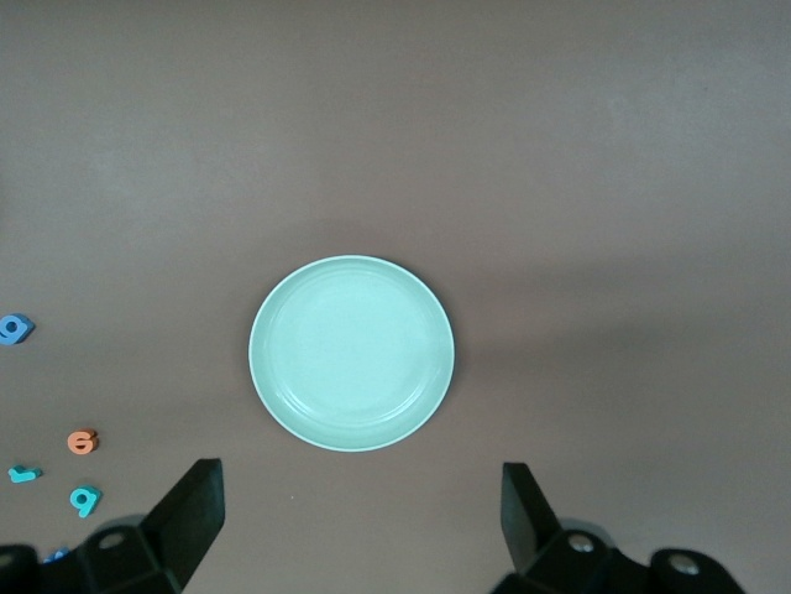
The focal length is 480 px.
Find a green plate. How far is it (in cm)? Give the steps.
Pixel: (352, 337)
Endpoints: (249, 353), (452, 353)
Size in the image = 452 - 249 = 203 px
Real size ≈ 19.9 cm
Distance from the camera = focal length × real size / size in the image = 480 × 19.9 / 203 = 47.1 cm
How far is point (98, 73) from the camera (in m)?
0.433
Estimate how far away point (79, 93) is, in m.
0.436
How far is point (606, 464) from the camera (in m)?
0.523
